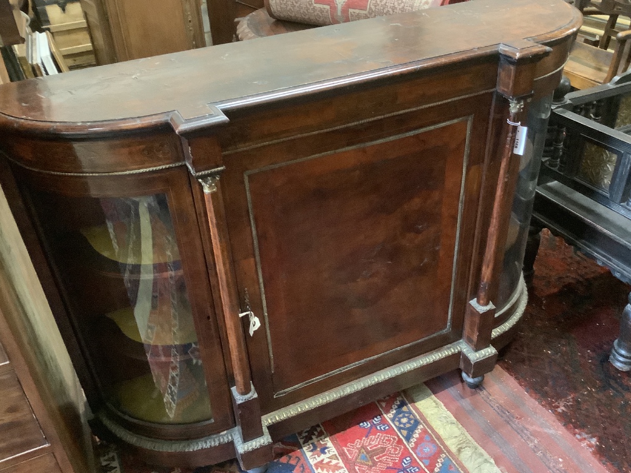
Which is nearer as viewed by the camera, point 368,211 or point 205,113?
point 205,113

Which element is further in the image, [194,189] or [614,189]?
[614,189]

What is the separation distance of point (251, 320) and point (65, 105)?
20.1 inches

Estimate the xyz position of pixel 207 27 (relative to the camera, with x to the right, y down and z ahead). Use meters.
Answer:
(-0.56, -1.09, 2.82)

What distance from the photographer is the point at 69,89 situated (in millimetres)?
958

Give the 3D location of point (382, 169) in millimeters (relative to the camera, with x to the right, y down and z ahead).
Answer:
(133, -133, 1072)

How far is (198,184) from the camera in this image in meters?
0.92

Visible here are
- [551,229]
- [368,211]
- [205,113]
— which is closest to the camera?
[205,113]

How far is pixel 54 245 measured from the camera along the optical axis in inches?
40.8

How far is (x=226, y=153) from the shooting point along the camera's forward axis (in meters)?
0.91

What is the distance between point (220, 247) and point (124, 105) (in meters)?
0.28

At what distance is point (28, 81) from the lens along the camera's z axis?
3.29ft

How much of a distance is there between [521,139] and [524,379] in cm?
71

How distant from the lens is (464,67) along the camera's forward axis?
102 cm

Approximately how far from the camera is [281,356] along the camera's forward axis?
117 cm

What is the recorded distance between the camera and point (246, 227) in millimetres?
993

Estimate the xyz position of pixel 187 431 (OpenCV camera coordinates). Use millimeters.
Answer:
(-286, 435, 1203)

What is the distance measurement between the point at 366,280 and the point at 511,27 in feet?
2.01

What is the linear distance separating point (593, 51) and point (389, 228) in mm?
1911

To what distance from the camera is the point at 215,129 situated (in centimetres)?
83

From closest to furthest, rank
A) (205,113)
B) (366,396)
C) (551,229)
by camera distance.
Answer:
(205,113) → (366,396) → (551,229)

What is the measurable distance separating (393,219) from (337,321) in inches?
10.3

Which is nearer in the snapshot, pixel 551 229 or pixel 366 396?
pixel 366 396
